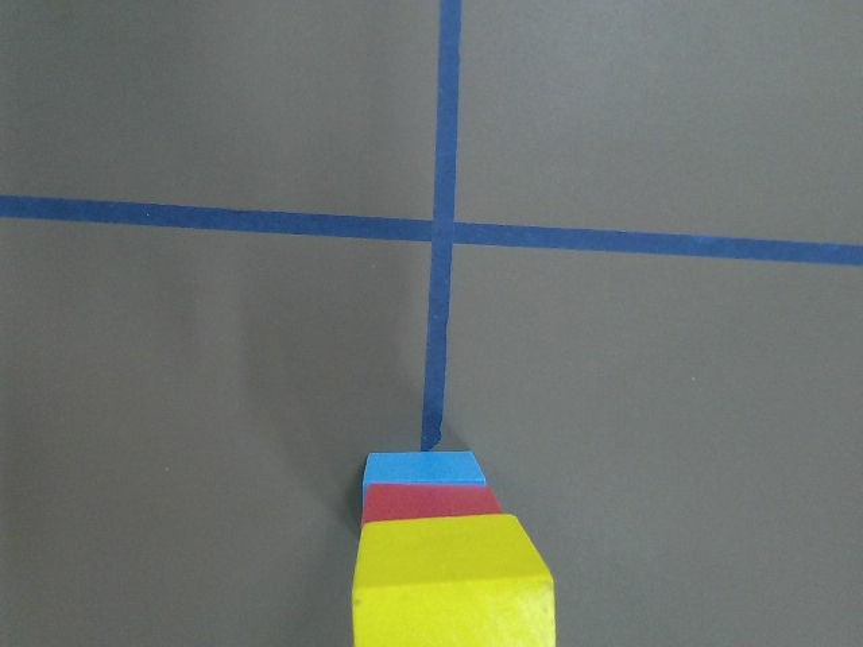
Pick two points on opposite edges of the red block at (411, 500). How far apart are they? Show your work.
Physical size: about 4.9 cm
Opposite edges: (364, 504), (493, 494)
Size in the image = sqrt((493 - 364)^2 + (504 - 494)^2) = 129 px
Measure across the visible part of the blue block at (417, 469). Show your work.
Physical size: about 5.1 cm
Opposite edges: (365, 475), (478, 464)
Size in the image = sqrt((478 - 365)^2 + (475 - 464)^2) = 114 px
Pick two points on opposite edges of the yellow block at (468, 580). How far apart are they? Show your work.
Physical size: about 5.2 cm
Opposite edges: (355, 580), (552, 580)
Size in the image = 552 - 355 = 197 px
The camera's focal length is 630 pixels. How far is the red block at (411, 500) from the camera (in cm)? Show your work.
Distance = focal length * physical size / size in the image = 630 * 4.9 / 129 = 23.9 cm
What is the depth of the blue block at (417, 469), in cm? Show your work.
Distance = focal length * physical size / size in the image = 630 * 5.1 / 114 = 28.2 cm
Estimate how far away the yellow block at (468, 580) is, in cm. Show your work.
Distance = focal length * physical size / size in the image = 630 * 5.2 / 197 = 16.6 cm
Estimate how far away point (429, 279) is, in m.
0.30
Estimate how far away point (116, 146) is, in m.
0.29
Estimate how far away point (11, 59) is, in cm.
28.2
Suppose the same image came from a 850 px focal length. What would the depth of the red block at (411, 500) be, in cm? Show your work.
Distance = focal length * physical size / size in the image = 850 * 4.9 / 129 = 32.3 cm
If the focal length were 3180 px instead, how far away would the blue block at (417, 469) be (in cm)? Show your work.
Distance = focal length * physical size / size in the image = 3180 * 5.1 / 114 = 142.3 cm
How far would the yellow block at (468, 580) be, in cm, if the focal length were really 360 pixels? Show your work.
Distance = focal length * physical size / size in the image = 360 * 5.2 / 197 = 9.5 cm
